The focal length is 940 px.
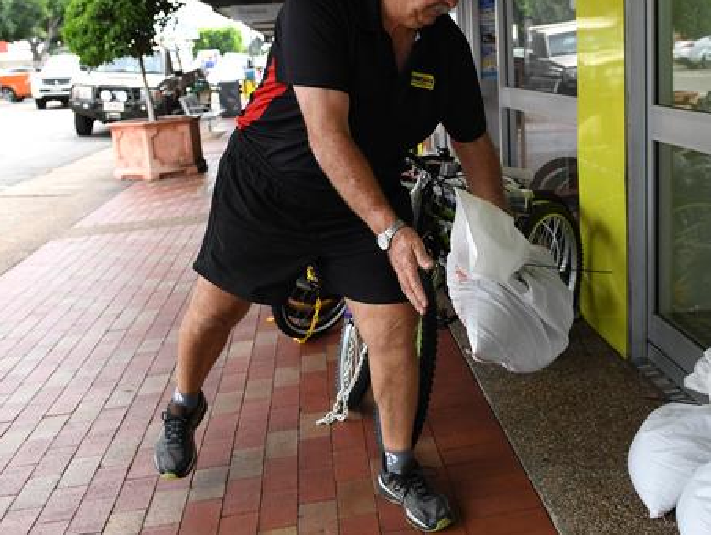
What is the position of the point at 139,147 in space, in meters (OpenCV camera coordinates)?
(-2.84, -1.59, 12.42)

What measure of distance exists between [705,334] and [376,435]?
1.42 m

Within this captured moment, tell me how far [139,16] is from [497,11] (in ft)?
21.2

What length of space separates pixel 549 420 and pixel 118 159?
10.1 meters

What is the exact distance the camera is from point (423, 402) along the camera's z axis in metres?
3.22

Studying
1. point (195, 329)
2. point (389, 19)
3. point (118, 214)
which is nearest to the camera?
point (389, 19)

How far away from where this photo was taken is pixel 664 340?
3.92 metres

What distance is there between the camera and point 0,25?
50.2 meters

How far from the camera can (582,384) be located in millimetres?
3954

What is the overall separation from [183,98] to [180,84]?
187 centimetres

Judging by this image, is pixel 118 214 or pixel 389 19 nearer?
pixel 389 19

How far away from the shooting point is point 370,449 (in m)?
3.59

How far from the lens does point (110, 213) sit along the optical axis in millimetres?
9846

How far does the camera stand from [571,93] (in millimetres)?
4914

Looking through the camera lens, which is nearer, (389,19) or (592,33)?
(389,19)

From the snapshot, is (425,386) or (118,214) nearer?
(425,386)

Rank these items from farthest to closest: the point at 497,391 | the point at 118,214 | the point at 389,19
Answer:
the point at 118,214, the point at 497,391, the point at 389,19

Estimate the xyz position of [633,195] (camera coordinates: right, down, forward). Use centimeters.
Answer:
(120, -31, 398)

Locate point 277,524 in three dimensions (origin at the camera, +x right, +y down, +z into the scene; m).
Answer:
(-0.25, 0.84, 3.10)

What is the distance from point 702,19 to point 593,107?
65 cm

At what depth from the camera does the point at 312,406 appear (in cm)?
406

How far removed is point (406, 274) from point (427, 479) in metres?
0.96

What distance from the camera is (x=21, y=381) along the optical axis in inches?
186
